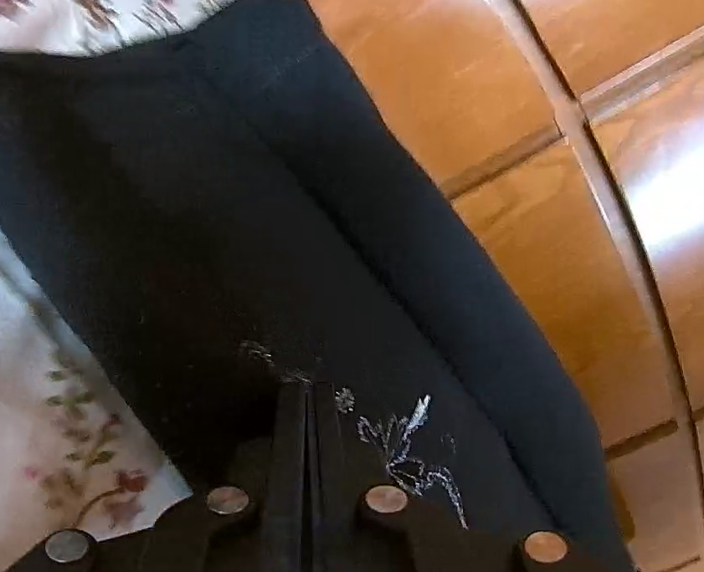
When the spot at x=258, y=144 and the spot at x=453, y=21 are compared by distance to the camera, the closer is the spot at x=258, y=144.
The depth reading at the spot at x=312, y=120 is 18.6 centimeters.
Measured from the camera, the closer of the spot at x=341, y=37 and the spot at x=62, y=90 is the spot at x=62, y=90.
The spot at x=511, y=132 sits 38.6 centimeters from the camera.
